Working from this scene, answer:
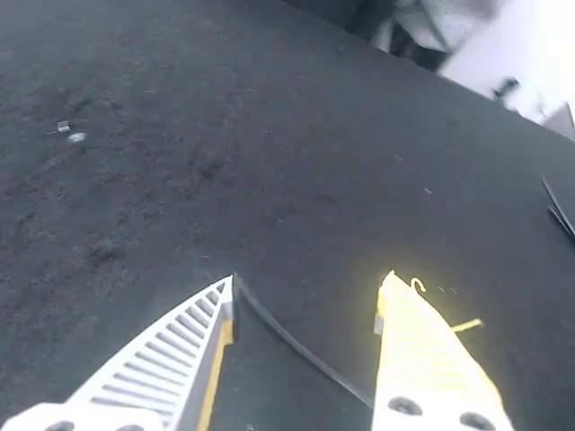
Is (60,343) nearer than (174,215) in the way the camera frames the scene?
Yes

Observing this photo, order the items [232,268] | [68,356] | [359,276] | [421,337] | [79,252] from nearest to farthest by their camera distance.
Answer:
[421,337]
[68,356]
[79,252]
[232,268]
[359,276]

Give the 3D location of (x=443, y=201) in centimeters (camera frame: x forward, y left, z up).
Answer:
(33.0, -13.4, 0.7)

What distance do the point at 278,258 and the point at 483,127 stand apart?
27.2cm

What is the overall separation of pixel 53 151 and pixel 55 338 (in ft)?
0.368

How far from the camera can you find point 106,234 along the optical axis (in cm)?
23.1

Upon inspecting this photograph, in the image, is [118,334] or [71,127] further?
[71,127]

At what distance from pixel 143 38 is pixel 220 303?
28.3 centimetres

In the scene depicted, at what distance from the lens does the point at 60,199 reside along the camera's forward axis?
0.233 metres

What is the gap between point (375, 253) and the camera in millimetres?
282

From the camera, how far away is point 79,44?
0.298 m

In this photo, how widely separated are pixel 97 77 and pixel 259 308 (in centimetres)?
19.5

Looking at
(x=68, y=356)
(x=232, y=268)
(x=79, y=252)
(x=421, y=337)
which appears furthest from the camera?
(x=232, y=268)

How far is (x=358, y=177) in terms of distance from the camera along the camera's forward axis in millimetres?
315

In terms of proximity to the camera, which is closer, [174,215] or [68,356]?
[68,356]

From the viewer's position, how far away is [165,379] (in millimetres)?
81

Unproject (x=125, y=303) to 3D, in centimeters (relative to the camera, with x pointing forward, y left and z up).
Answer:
(21.6, 8.0, -4.9)

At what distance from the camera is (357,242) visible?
11.10 inches

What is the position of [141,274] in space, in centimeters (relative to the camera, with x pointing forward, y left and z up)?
(22.6, 7.5, -3.6)

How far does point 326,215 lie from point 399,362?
8.15 inches

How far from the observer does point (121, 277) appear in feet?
0.728

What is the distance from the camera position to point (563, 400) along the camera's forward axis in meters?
0.267

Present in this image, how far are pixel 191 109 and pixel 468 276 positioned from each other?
23.5 cm
